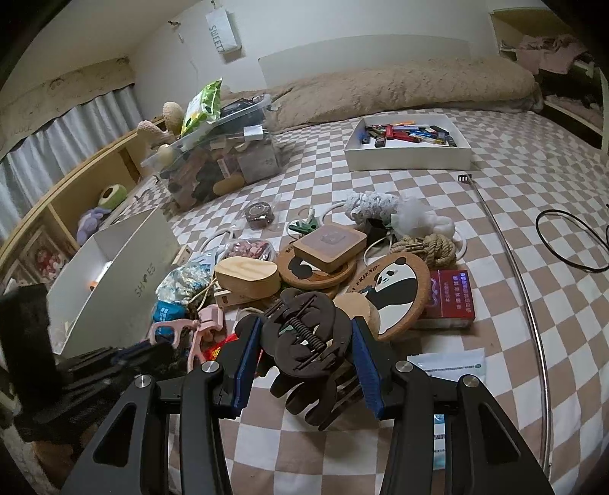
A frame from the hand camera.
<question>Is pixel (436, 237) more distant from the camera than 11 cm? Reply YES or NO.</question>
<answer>YES.</answer>
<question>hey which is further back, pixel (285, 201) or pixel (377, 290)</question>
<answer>pixel (285, 201)</answer>
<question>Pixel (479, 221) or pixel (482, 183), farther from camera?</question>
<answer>pixel (482, 183)</answer>
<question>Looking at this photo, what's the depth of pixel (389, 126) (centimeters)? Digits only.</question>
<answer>57.3</answer>
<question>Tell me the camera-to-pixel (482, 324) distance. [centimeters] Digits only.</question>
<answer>17.0</answer>
